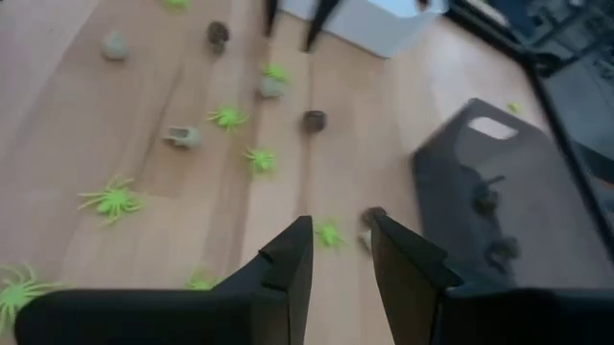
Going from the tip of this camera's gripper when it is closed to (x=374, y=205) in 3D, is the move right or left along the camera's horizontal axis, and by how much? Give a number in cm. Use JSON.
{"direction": "right", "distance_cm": 4.9}

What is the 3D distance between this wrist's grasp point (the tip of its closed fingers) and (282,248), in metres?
0.036

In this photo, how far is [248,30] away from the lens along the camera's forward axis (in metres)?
0.307

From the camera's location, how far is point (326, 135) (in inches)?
11.55

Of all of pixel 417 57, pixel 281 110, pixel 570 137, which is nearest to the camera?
pixel 281 110

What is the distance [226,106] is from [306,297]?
202 mm

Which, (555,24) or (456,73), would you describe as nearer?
(456,73)

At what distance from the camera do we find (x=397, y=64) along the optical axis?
414 mm

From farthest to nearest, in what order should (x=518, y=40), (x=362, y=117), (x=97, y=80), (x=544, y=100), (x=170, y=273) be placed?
(x=518, y=40)
(x=544, y=100)
(x=362, y=117)
(x=97, y=80)
(x=170, y=273)

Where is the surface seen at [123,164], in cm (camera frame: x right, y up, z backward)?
(-11.8, 0.6, -19.7)

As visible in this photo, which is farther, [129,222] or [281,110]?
[281,110]

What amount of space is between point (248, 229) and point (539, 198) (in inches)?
12.03

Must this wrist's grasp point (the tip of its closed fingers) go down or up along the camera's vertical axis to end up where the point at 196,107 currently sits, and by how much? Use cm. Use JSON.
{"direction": "up", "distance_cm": 6.9}

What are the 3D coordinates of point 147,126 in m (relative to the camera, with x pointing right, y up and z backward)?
(-0.112, 0.033, -0.215)

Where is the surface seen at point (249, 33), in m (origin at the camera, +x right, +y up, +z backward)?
(-0.058, 0.139, -0.306)

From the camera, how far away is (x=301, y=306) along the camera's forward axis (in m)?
0.077

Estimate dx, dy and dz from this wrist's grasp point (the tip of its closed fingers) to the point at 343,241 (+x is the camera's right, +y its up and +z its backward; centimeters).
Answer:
(1.8, -3.6, -14.0)

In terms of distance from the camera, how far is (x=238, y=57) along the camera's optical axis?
284 millimetres

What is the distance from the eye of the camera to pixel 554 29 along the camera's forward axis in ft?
10.004

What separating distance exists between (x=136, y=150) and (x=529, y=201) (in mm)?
378

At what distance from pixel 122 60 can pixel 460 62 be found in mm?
496

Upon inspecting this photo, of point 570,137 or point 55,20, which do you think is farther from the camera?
point 570,137

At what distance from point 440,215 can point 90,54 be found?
0.303 metres

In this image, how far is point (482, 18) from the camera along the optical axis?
2.034ft

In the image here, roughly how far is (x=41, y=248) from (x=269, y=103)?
18.7cm

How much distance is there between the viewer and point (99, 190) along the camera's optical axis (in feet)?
0.603

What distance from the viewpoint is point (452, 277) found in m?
0.063
